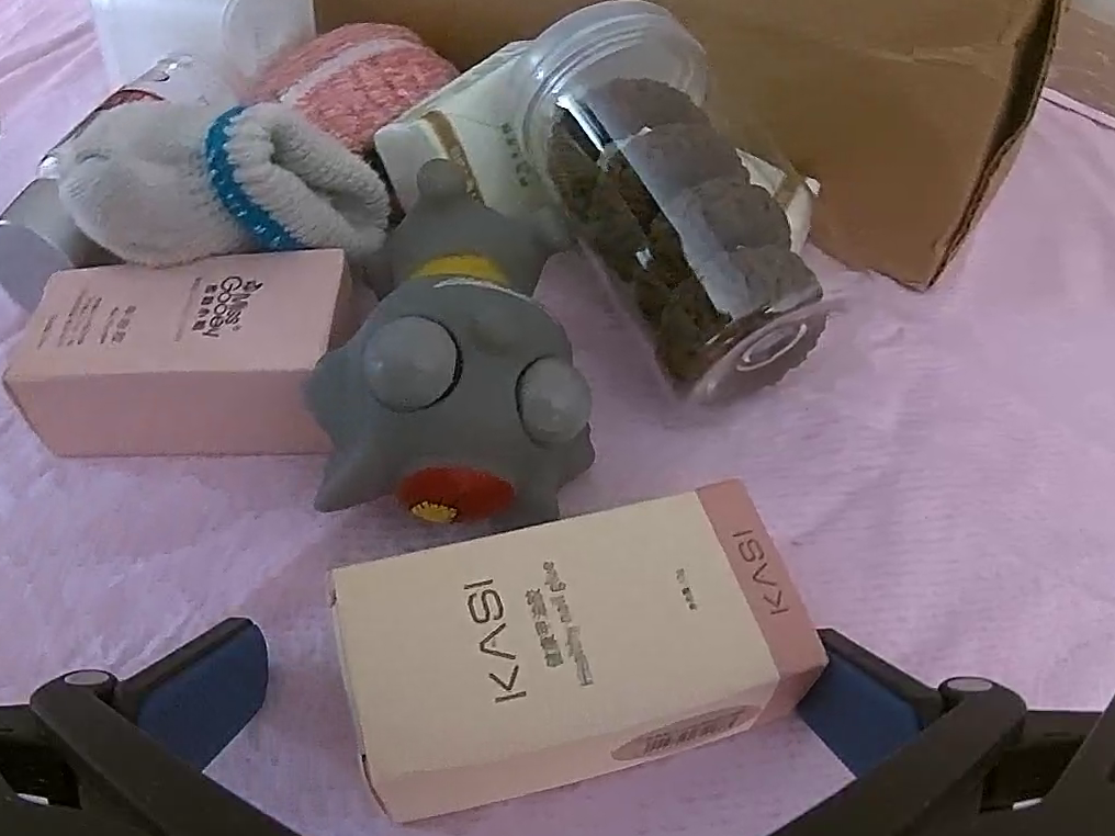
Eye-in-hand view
Input: Someone sees this photo directly on a screen. Which half, right or left, should they look at to find the part of the pink Goobey box seen at (178, 361)?
(1) right (2) left
Output: (2)
Input: The arm nudges the grey sock seen at (199, 188) directly toward the grey toy. In which image direction does the grey sock seen at (199, 188) move, right or left?
(1) left (2) right
Output: (2)
Input: To separate the grey toy from the grey sock seen at (199, 188) by inserting the gripper between them, on which side of the grey toy does it enter in the image, right or left?
(1) left (2) right
Output: (1)
